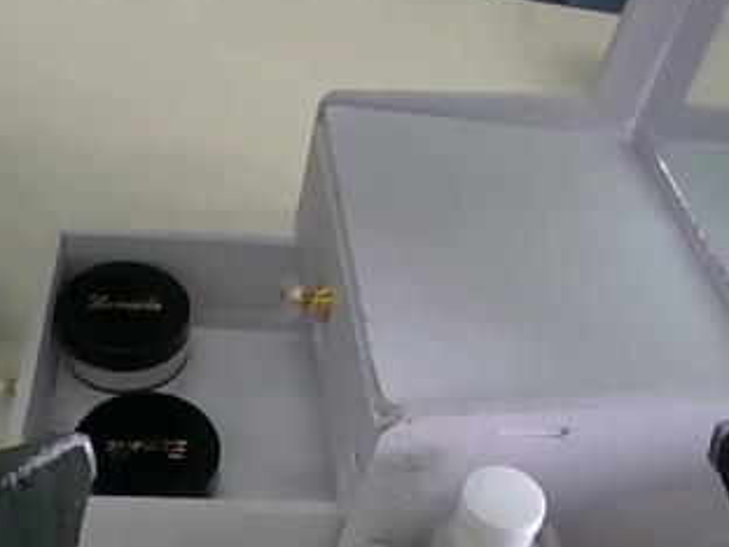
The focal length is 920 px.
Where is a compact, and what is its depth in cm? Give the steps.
Location: (122, 314)
Endpoints: (57, 327), (188, 327)
Size in the image = 188 - 57 = 131 px
Physical size ≈ 5.0 cm
Distance from the camera = focal length · physical size / size in the image = 920 · 5.0 / 131 = 35.1 cm
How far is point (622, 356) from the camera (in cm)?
27.9
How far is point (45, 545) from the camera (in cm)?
8.2
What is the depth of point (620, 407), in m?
0.261
